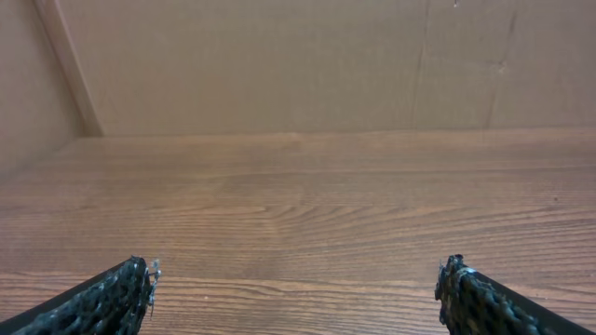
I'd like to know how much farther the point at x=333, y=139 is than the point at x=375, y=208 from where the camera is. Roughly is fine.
19 centimetres
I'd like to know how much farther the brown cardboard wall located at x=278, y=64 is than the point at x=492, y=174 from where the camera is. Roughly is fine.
12 centimetres
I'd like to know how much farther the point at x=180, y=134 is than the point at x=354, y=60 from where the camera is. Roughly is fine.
10 centimetres
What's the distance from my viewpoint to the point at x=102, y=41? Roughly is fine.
57 centimetres
